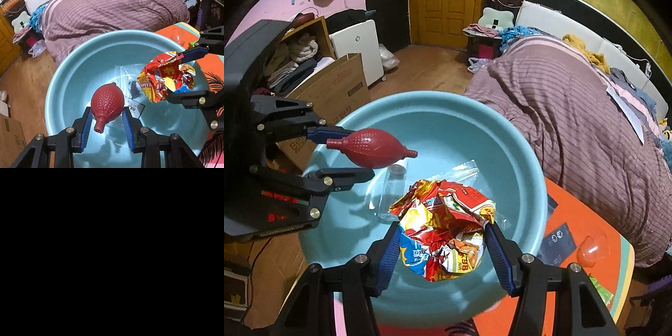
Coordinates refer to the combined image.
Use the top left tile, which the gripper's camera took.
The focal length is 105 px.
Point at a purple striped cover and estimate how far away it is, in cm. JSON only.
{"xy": [108, 9], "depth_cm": 42.6}
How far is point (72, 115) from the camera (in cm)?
17.7
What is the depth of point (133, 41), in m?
0.202
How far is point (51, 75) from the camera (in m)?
1.034
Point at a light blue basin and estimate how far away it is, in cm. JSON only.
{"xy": [77, 74], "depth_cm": 20.2}
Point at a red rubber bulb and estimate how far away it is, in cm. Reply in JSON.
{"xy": [107, 103], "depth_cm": 10.0}
